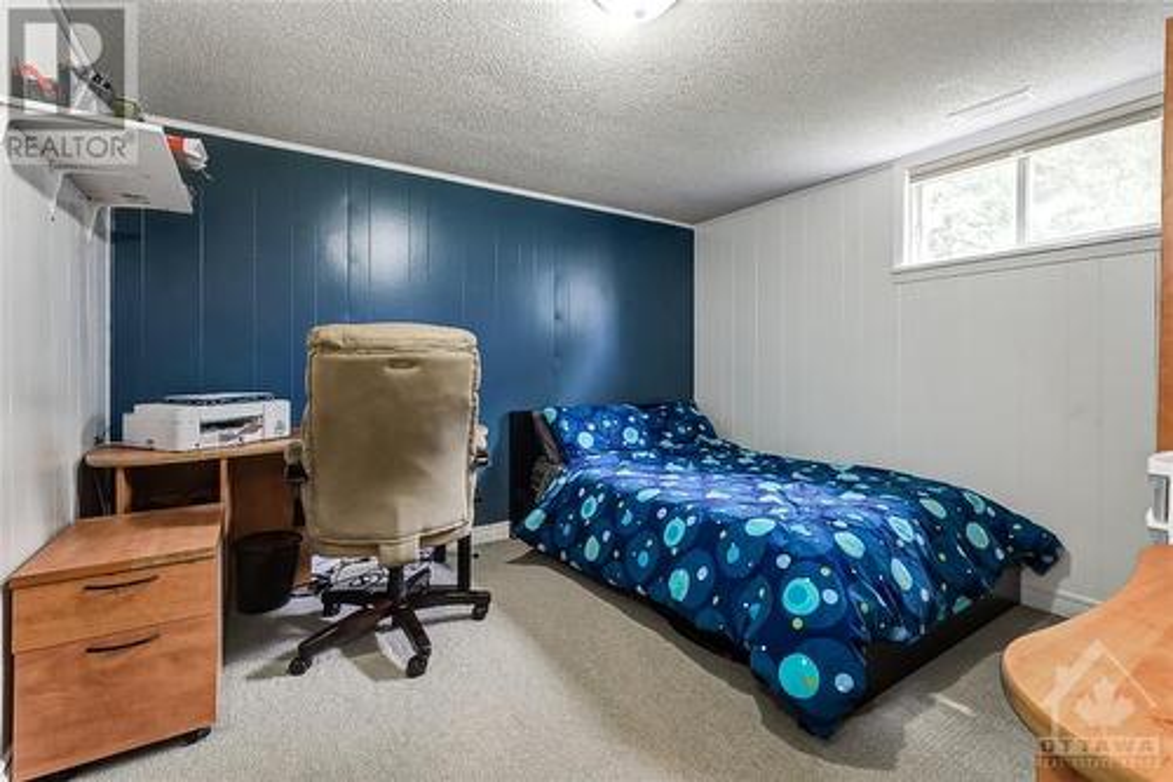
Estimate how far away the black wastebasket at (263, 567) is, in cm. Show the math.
Edges: (267, 530), (267, 612)
Physical size ≈ 33.6 cm
Size in the image = 612 - 530 = 82 px
Focal length ≈ 550 px
Depth = focal length × physical size / size in the image = 550 × 33.6 / 82 = 225.4 cm
